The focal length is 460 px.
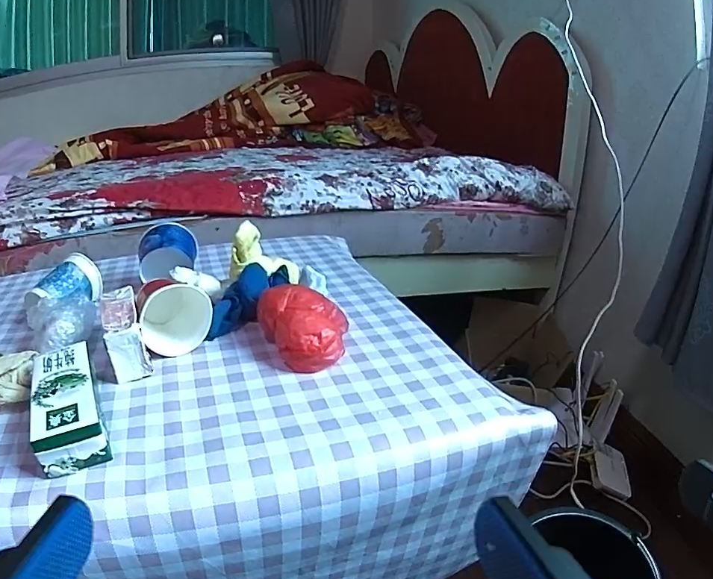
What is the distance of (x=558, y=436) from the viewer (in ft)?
3.172

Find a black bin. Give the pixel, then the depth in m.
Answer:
(602,558), 0.483 m

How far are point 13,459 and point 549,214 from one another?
1.178m

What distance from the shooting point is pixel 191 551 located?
0.253 metres

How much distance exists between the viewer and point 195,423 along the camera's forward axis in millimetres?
322

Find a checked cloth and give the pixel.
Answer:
(234, 449)

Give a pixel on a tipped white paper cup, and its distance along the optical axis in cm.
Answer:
(175, 318), 40.6 cm

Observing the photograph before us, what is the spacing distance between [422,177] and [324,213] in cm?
25.3

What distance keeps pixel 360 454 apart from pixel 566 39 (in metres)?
1.182

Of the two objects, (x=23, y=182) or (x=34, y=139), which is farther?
(x=34, y=139)

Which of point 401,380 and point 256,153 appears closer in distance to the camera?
point 401,380

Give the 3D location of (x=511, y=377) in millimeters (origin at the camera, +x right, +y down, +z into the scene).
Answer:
(403, 211, 1112)

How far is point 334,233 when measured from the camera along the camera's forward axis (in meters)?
0.887

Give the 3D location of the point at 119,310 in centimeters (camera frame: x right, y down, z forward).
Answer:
(-22.1, 1.5, 39.0)

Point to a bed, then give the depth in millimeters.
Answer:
(256, 196), 820 millimeters

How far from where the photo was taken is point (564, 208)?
1092 millimetres

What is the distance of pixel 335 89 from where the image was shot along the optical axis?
1.621 m

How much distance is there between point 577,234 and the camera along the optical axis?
1155 mm

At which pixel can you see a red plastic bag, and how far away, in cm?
[302,326], 40.1 cm

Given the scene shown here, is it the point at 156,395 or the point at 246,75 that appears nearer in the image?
the point at 156,395

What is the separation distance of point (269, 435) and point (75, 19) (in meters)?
2.372

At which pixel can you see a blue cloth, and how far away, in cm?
(240, 301), 46.6 cm

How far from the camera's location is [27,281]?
22.90 inches
